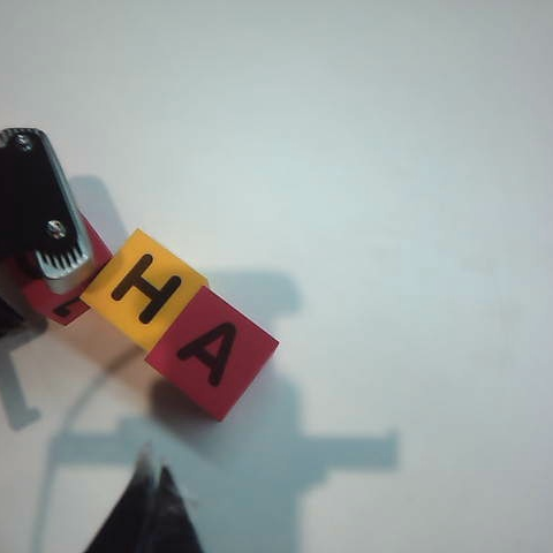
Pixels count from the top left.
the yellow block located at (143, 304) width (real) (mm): 48
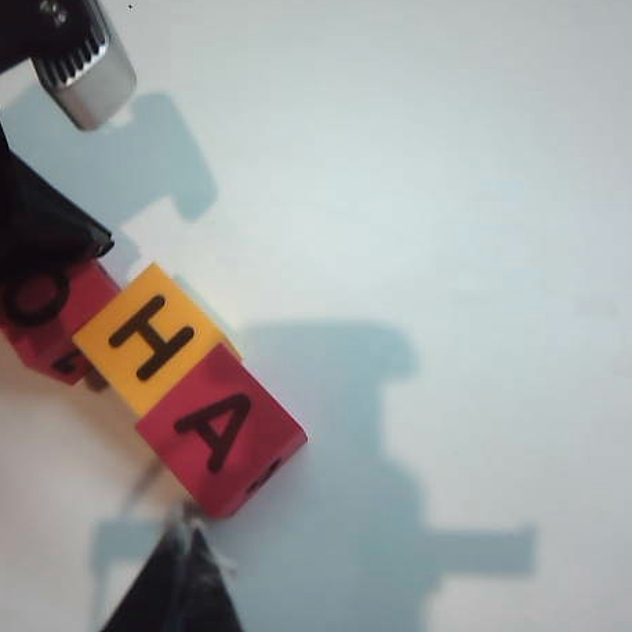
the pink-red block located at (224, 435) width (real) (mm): 49
